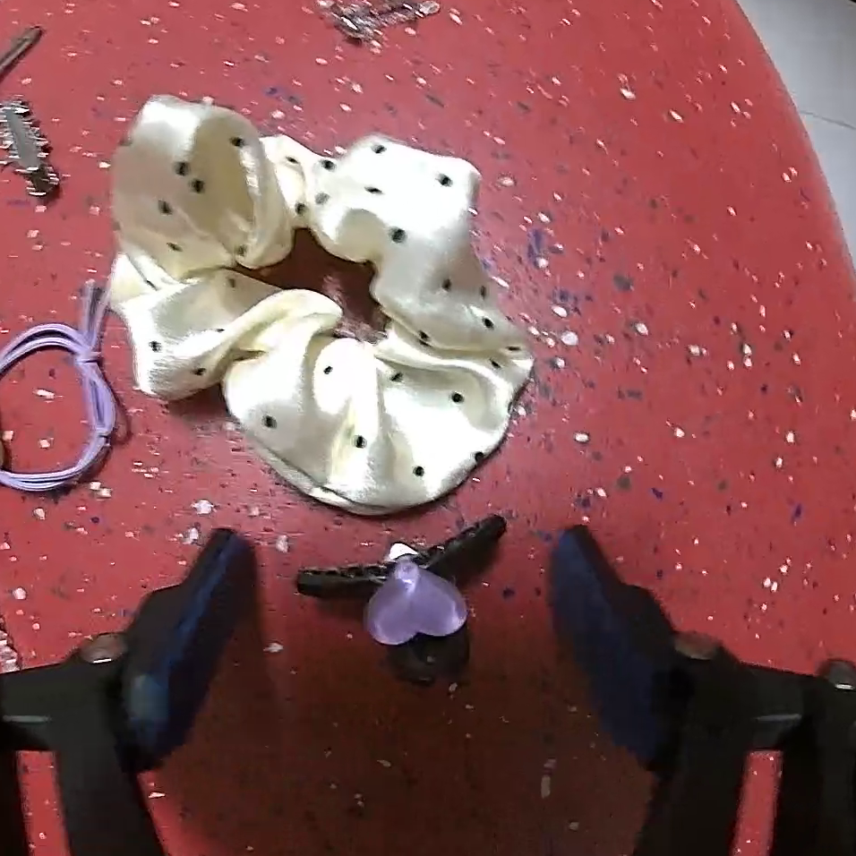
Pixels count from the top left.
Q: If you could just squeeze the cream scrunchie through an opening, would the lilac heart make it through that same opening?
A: yes
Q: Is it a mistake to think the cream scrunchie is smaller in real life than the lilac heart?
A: yes
